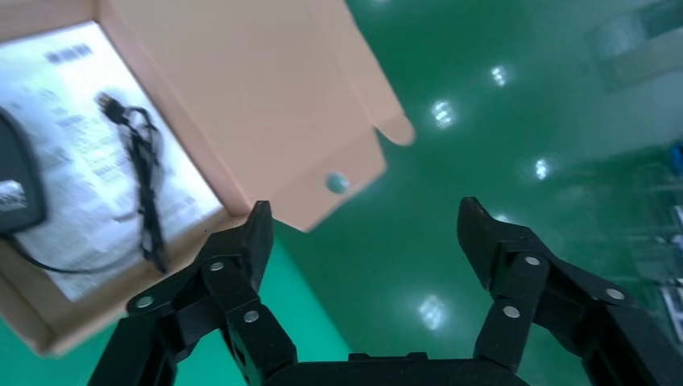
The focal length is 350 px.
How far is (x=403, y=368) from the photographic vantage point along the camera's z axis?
0.230ft

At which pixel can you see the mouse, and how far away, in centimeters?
(16, 186), 24.1 centimeters

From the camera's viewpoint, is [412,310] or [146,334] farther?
[412,310]

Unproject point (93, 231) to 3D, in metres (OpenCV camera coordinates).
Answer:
(-0.216, 0.030, 0.299)

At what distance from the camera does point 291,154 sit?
0.357 meters

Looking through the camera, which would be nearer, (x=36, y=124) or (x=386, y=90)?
(x=36, y=124)

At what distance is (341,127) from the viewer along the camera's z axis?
392mm

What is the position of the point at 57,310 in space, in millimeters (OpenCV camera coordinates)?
(-230, 91, 279)

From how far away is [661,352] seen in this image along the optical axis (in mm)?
77

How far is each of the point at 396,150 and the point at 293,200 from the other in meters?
0.231

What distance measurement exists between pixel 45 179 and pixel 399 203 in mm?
403

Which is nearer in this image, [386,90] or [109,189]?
[109,189]

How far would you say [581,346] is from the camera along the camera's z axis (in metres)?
0.100

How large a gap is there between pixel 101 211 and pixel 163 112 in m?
0.106

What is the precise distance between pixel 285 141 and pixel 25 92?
0.712 feet

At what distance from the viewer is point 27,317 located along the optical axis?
26.2 centimetres

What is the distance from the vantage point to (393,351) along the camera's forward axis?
18.69 inches

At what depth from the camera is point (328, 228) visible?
443 millimetres
